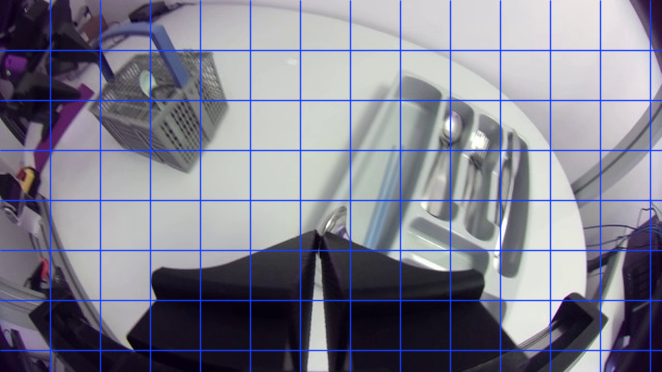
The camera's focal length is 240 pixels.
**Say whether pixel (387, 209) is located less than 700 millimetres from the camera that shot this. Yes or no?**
Yes

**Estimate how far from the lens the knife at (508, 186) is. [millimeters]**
294 millimetres

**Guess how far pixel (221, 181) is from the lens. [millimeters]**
318 millimetres

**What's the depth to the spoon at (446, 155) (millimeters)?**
344 millimetres

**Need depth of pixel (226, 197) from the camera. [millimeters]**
306 millimetres

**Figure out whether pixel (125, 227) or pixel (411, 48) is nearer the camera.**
Pixel (125, 227)

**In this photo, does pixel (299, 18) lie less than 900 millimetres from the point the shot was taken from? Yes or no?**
Yes

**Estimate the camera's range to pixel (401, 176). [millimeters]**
325 millimetres

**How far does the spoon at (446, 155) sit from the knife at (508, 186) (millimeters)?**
124 millimetres

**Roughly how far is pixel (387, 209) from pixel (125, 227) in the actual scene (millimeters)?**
402 millimetres

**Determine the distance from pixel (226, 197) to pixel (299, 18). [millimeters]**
558 millimetres

